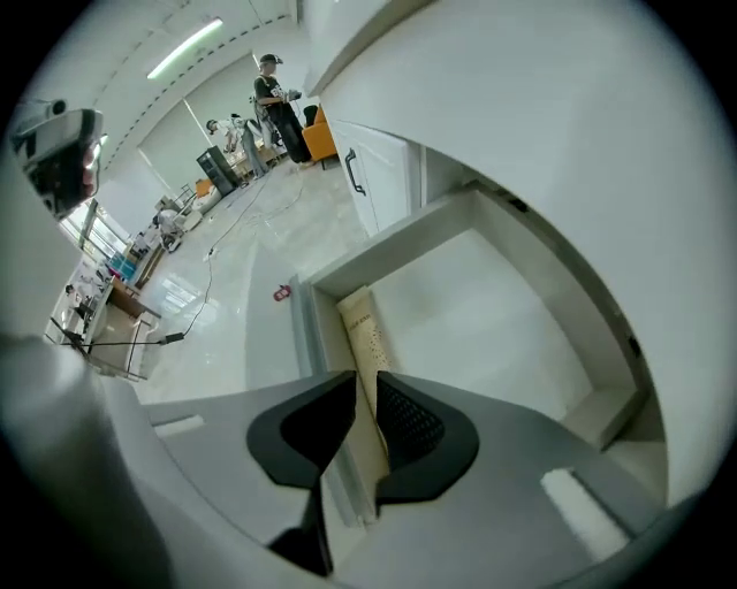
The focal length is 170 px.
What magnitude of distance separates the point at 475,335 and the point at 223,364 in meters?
1.180

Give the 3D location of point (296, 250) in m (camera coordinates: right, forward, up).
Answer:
(-0.491, 1.127, 0.263)

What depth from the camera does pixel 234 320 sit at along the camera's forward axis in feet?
3.049

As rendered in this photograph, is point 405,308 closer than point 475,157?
No

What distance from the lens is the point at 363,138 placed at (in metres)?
0.244

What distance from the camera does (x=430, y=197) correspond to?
0.173 m

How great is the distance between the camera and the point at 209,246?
1.683m

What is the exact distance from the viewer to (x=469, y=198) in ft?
0.529

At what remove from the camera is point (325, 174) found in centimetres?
181.1

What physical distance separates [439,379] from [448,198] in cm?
18.1

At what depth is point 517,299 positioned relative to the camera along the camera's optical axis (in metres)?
0.142

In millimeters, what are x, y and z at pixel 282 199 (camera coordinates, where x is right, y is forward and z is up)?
(-959, 1714, 999)

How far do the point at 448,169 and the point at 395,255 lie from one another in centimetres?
10.9

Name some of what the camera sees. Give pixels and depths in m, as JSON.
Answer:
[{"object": "open drawer", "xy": [494, 311], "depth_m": 0.148}]

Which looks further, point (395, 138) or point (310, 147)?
point (310, 147)

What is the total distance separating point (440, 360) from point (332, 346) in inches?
4.04

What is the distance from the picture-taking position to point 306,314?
15.3 centimetres

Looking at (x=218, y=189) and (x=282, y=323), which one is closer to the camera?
(x=282, y=323)
